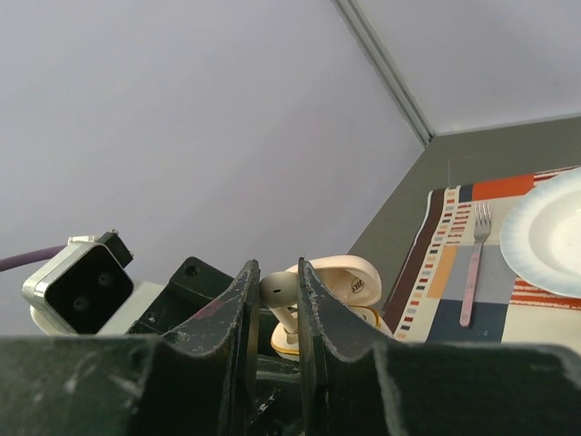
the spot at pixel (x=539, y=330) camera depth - 39.4 centimeters.
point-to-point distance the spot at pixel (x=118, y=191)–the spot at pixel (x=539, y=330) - 60.8 centimeters.
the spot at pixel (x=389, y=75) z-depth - 80.3 centimeters.
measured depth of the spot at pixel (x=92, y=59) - 53.4 centimeters.
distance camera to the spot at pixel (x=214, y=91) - 63.3 centimeters.
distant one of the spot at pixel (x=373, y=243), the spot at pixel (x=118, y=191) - The spot at pixel (x=373, y=243).
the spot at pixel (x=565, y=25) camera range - 53.5 centimeters.
